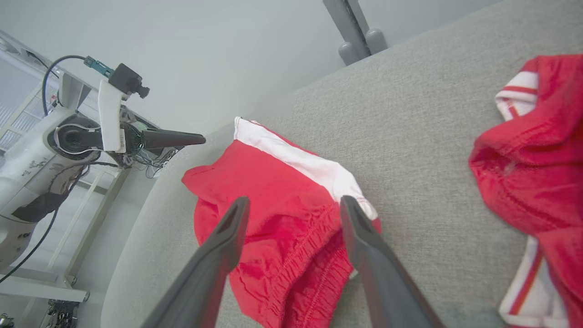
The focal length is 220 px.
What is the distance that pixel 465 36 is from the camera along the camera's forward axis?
21.6cm

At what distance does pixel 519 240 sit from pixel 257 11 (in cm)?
66.4

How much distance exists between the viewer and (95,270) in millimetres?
1876

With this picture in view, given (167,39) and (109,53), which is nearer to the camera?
(167,39)

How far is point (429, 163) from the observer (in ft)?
0.554

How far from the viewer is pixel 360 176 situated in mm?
201

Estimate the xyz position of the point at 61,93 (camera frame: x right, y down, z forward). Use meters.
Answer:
(-1.277, -0.488, 1.189)

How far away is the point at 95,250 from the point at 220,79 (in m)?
2.273

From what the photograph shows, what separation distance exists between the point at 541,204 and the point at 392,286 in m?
0.102

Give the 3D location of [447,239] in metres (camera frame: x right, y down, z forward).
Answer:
(0.098, 0.037, 0.139)

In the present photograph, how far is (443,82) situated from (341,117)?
3.93 inches

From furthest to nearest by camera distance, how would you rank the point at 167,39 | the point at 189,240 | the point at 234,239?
the point at 167,39, the point at 189,240, the point at 234,239

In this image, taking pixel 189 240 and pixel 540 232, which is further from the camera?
pixel 189 240

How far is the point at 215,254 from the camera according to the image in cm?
7.5

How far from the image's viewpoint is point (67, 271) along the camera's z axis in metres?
2.023

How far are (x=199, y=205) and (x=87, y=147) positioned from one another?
0.614 feet

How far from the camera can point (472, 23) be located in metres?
0.222

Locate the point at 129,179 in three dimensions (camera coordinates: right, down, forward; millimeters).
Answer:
(-1713, -19, 2345)

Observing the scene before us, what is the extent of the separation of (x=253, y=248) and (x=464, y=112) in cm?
20.3

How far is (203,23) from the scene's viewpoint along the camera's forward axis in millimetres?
609

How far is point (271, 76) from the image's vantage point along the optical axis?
72.1 cm

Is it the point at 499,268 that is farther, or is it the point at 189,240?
the point at 189,240

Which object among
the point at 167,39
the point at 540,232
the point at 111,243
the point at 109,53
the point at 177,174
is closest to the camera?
the point at 540,232
